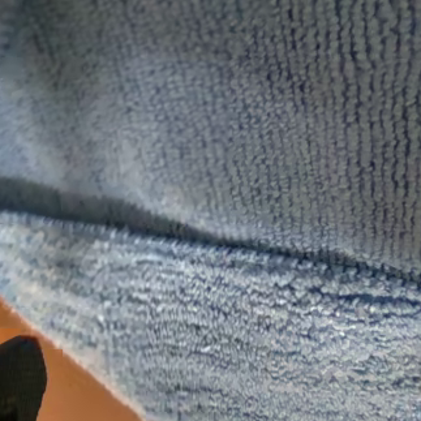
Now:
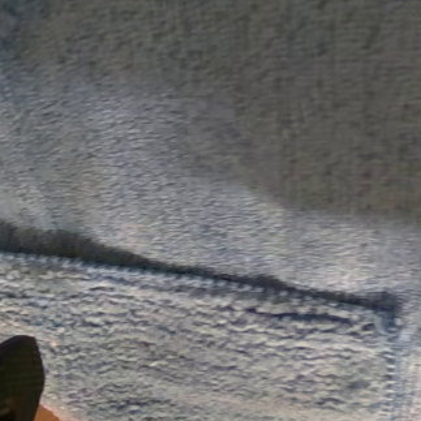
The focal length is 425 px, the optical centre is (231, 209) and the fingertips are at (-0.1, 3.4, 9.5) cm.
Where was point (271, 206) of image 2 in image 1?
[333, 163]
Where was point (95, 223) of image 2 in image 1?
[139, 187]
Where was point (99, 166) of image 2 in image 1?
[139, 121]
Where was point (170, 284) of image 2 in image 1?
[221, 259]
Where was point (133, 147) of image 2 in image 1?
[174, 98]
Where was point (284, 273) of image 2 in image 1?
[351, 244]
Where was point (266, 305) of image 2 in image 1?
[332, 285]
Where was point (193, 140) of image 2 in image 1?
[239, 85]
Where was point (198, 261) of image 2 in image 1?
[250, 230]
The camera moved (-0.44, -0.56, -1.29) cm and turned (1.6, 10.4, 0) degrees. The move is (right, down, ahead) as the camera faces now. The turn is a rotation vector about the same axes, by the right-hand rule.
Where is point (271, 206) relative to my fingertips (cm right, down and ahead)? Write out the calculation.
In image 1: (333, 163)
Lens distortion: small
Without the rotation = (333, 163) rotated by (-1.6, -10.4, 0) degrees = (254, 176)
Shift in y = 176 − 206 = -30 px
Pixels from centre = 176 − 209 = -33 px
Depth = (focal length × move down − pixels from centre × move ahead) ÷ shift = (425 × (-0.56) − (-33) × (-1.29)) ÷ (-30) = (-238 − 42.57) ÷ (-30) = -280.57 ÷ (-30) = 9.4 cm
Right of the camera = (x − centre x) × depth ÷ focal length = (271 − 231) × 9.4 ÷ 425 = 0.9 cm
Down from the camera = (y − centre y) × depth ÷ focal length = (206 − 209) × 9.4 ÷ 425 = -0.1 cm
From the fingertips = (right, down, depth) − fingertips = (0.9, -0.1, 9.4) − (-0.1, 3.4, 9.5) = (1.0, -3.5, -0.1) cm
Between the fingers? no
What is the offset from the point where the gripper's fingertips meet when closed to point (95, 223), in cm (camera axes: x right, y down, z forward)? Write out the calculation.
In image 1: (139, 187)
Lens distortion: small
Without the rotation = (139, 187) rotated by (-1.6, -10.4, 0) degrees = (54, 198)
Shift in x = 54 − 95 = -41 px
Pixels from centre = 54 − 231 = -177 px
Depth = (focal length × move right − pixels from centre × move ahead) ÷ shift = (425 × (-0.44) − (-177) × (-1.29)) ÷ (-41) = (-187 − 228.33) ÷ (-41) = -415.33 ÷ (-41) = 10.1 cm
Right of the camera = (x − centre x) × depth ÷ focal length = (95 − 231) × 10.1 ÷ 425 = -3.2 cm
Down from the camera = (y − centre y) × depth ÷ focal length = (223 − 209) × 10.1 ÷ 425 = 0.3 cm
From the fingertips = (right, down, depth) − fingertips = (-3.2, 0.3, 10.1) − (-0.1, 3.4, 9.5) = (-3.1, -3.1, 0.6) cm
Between the fingers? no
